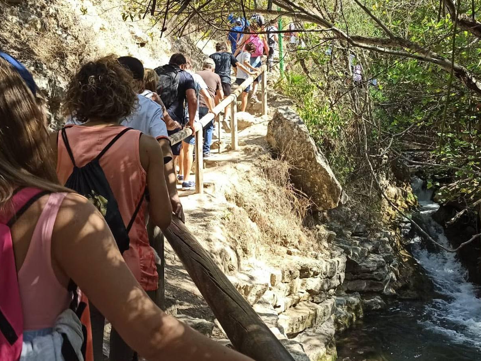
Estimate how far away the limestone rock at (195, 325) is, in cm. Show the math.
Edges: (175, 316), (212, 331)
Actual size ≈ 29.6 cm
Size in the image = √((212 − 175)² + (331 − 316)²) = 40 px
Focal length ≈ 580 px
Distance from the camera = focal length × actual size / size in the image = 580 × 29.6 / 40 = 429.2 cm
